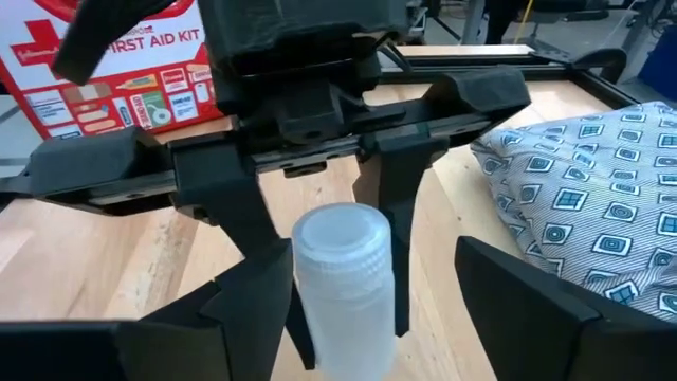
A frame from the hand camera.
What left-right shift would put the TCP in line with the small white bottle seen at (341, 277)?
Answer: Left by 0.4 inches
